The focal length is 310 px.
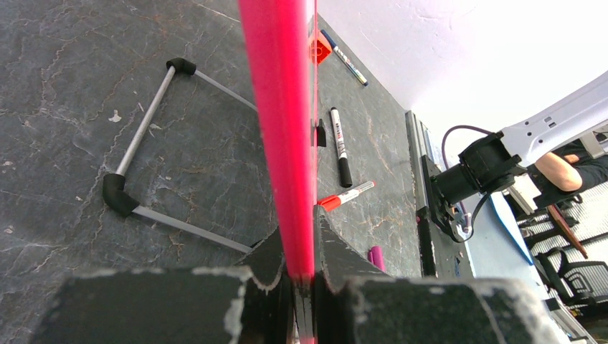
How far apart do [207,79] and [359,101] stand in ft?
1.115

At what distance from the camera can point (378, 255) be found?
1.081 ft

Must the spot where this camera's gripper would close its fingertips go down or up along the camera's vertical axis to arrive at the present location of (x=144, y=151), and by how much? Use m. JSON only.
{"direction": "up", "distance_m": 0.033}

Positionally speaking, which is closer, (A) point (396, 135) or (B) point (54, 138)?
(B) point (54, 138)

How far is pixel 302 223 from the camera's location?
0.208 feet

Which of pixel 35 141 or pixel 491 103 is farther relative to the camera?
pixel 491 103

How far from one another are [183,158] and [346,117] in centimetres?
31.0

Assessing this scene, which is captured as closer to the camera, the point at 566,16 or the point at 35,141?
the point at 35,141

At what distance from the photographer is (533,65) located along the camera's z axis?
2.308ft

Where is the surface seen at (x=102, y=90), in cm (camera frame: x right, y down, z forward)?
(-13.9, -5.6, 20.7)

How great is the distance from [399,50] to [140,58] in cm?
63.0

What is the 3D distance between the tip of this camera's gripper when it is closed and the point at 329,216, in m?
0.167

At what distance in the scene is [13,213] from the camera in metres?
0.142

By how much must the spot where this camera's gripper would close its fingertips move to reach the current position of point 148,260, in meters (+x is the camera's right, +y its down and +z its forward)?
(-0.088, 0.030, 0.023)

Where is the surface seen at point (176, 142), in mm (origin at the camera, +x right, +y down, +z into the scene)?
(-98, -22, 228)

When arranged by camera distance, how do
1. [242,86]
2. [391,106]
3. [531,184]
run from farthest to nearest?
[531,184] → [391,106] → [242,86]

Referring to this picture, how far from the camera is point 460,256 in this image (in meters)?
0.506

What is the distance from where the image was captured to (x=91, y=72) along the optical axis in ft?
0.681

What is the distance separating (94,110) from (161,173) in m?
0.056

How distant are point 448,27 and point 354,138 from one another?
42.7cm

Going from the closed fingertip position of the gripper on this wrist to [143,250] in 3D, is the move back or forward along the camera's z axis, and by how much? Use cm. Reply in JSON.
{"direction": "forward", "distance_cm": 2.4}

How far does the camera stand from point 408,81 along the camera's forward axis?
0.773 meters

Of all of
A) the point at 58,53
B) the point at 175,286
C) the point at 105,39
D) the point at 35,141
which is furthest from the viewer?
the point at 105,39

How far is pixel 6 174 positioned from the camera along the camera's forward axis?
14.7cm

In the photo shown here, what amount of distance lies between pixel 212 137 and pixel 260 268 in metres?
0.199

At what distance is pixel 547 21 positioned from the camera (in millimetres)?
648

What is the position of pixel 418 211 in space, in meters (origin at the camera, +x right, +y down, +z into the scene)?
(0.178, 0.062, 0.507)
